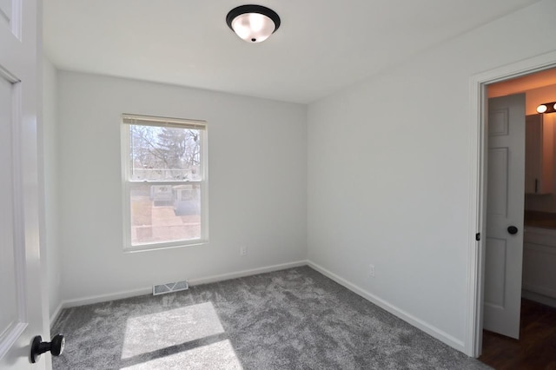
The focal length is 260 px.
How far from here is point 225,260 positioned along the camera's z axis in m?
3.52

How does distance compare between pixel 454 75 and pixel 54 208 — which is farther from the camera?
pixel 54 208

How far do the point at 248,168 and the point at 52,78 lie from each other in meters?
2.23

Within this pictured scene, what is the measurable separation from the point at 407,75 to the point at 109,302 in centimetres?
388

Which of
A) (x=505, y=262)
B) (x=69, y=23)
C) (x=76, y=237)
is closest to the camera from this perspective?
(x=69, y=23)

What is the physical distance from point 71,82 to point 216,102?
1.51 metres

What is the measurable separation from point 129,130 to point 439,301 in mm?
3592

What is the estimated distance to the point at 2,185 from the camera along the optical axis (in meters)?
0.58

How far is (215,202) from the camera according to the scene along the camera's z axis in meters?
3.44

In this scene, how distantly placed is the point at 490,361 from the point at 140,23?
361 cm

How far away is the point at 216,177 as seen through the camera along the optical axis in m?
3.44

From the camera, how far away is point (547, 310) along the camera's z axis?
273 centimetres

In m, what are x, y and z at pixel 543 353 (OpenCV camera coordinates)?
(2.09, 1.32, 2.07)

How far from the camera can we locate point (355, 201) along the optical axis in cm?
315

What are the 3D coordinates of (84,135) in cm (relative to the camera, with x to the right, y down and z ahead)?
(-206, -52, 279)

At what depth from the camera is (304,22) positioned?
1893mm

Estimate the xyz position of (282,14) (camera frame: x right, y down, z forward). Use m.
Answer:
(0.03, -1.17, 1.80)

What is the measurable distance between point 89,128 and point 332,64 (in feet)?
8.64

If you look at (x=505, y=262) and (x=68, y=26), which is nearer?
(x=68, y=26)

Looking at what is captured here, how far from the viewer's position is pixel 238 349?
2125mm

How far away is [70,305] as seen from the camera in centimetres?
277

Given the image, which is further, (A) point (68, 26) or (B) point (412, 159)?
(B) point (412, 159)

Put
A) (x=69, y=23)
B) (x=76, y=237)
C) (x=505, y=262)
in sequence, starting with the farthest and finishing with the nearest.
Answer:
(x=76, y=237) → (x=505, y=262) → (x=69, y=23)
